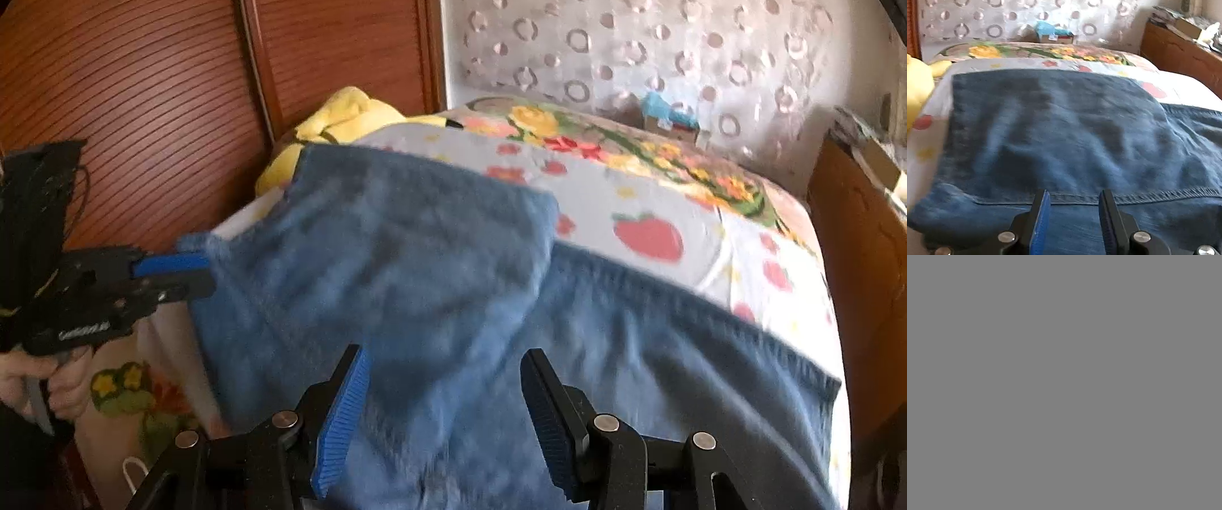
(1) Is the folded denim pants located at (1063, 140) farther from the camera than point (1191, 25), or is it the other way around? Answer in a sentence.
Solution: Out of the folded denim pants located at (1063, 140) and point (1191, 25), the one further from the camera is point (1191, 25).
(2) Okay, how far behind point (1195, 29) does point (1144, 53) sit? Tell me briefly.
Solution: The range offset of point (1144, 53) beyond point (1195, 29) is 67.0 centimeters.
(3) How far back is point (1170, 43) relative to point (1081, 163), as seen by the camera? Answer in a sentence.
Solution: Measured from the camera, point (1170, 43) sits behind point (1081, 163) by 153.6 centimeters.
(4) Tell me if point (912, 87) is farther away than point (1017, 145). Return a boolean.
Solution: true
